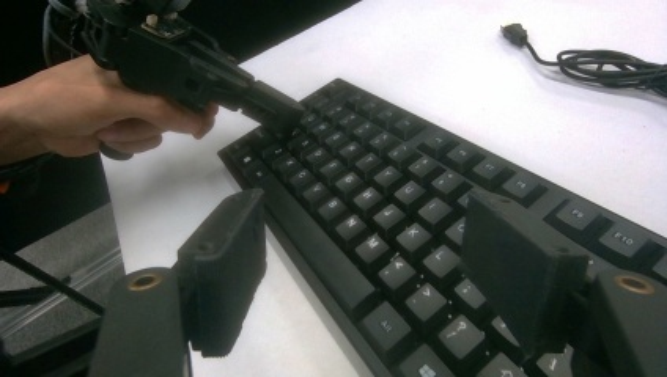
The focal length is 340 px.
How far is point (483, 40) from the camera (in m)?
0.329
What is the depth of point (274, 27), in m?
0.509
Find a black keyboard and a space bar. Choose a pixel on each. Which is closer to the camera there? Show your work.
Black keyboard: at (368, 176), depth ≈ 21.1 cm
Space bar: at (351, 288), depth ≈ 16.2 cm
Depths: 16.2 < 21.1
Closer to the camera: space bar
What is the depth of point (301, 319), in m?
0.178
